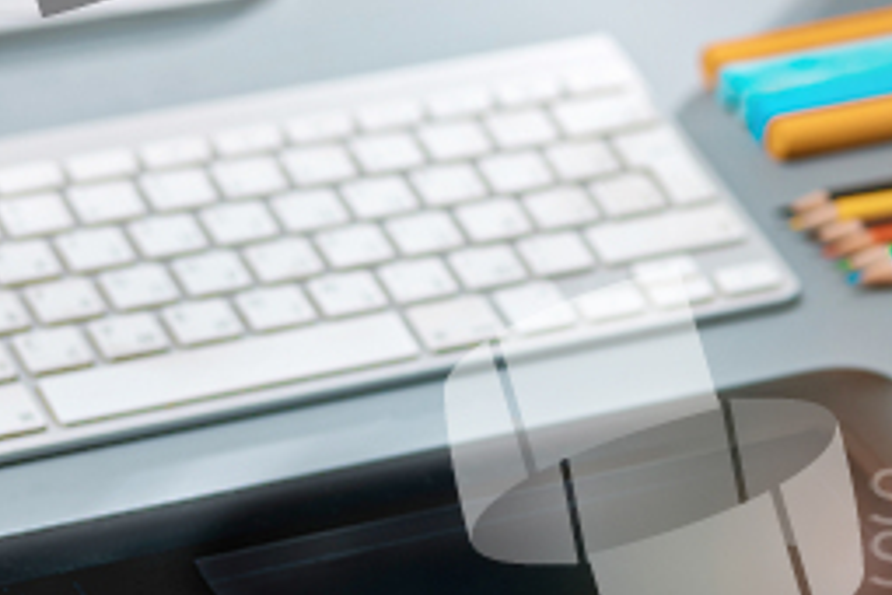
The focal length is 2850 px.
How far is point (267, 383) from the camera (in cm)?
70.4
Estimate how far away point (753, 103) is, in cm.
81.5
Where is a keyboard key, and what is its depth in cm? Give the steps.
Pixel: (229, 369)
Endpoints: (47, 400), (411, 337)
Size in pixels = √((411 - 47)² + (400 - 337)²) = 369 px
Actual size ≈ 9.1 cm
Depth = focal length · actual size / size in pixels = 2850 · 9.1 / 369 = 70.3 cm
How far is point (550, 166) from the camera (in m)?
0.781
